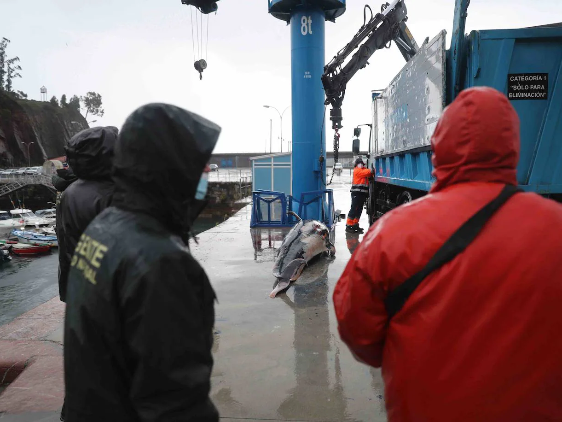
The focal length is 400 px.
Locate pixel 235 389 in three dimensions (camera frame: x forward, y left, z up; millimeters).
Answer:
(3139, 358, -1406)

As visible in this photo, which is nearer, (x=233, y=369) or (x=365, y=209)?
(x=233, y=369)

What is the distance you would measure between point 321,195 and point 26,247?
28.6m

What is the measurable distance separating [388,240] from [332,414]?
196 centimetres

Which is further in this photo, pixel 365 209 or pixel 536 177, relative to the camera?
pixel 365 209

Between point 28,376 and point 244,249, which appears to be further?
point 244,249

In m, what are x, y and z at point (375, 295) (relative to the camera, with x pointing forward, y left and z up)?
(1.45, -0.34, -0.31)

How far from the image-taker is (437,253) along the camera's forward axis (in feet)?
4.25

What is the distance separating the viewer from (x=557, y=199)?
4670mm

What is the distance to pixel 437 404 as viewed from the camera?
4.41 feet

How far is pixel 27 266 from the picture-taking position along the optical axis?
27468 millimetres

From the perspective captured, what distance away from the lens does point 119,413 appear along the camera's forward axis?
122 cm

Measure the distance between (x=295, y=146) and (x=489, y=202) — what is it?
9.37 metres

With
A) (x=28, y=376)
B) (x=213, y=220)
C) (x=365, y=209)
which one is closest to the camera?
(x=28, y=376)

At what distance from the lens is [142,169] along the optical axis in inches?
49.1

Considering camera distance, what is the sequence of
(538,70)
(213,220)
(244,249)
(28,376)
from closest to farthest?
(28,376) < (538,70) < (244,249) < (213,220)

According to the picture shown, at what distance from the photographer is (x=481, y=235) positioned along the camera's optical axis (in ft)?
4.14

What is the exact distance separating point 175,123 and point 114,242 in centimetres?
41

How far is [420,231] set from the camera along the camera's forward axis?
1.33 metres

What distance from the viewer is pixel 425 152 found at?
602 centimetres

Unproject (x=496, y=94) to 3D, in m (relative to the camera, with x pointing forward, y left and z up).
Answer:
(1.38, -0.74, 0.40)

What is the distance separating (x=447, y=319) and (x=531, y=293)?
0.26 meters

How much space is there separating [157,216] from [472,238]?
39.5 inches
